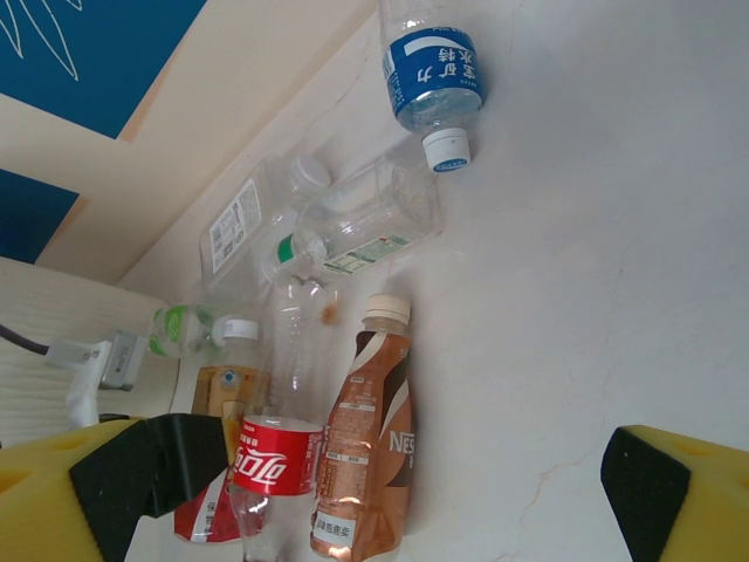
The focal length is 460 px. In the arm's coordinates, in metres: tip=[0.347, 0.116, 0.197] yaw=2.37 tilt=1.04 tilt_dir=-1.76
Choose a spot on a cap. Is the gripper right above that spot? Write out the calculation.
Cap: at (446, 146)
Where the gripper would land: (636, 443)
Gap right in the picture ≈ -0.079 m
Gap up in the picture ≈ 0.191 m
Picture right, in the arm's axes = (cos(yaw), sin(yaw)) = (cos(2.37), sin(2.37)) = (-0.717, 0.697)
Picture up, in the arm's axes = (-sin(yaw), cos(yaw)) = (-0.697, -0.717)
Move = gap right × picture right + gap up × picture up = -0.079 × (-0.717, 0.697) + 0.191 × (-0.697, -0.717) = (-0.076, -0.192) m
Target = tip + move = (0.347, 0.116) + (-0.076, -0.192) = (0.271, -0.076) m
Distance to move = √((-0.076)² + (-0.192)²) = 0.206 m
Lined up (within 0.02 m)? 0.206 ≥ 0.02, so no
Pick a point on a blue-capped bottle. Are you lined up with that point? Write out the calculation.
Blue-capped bottle: at (430, 63)
Where the gripper would land: (636, 443)
Gap right in the picture ≈ -0.069 m
Gap up in the picture ≈ 0.236 m
Picture right, in the arm's axes = (cos(yaw), sin(yaw)) = (cos(2.37), sin(2.37)) = (-0.717, 0.697)
Picture up, in the arm's axes = (-sin(yaw), cos(yaw)) = (-0.697, -0.717)
Move = gap right × picture right + gap up × picture up = -0.069 × (-0.717, 0.697) + 0.236 × (-0.697, -0.717) = (-0.115, -0.217) m
Target = tip + move = (0.347, 0.116) + (-0.115, -0.217) = (0.232, -0.101) m
Distance to move = √((-0.115)² + (-0.217)²) = 0.246 m
Lined up (within 0.02 m)? 0.246 ≥ 0.02, so no
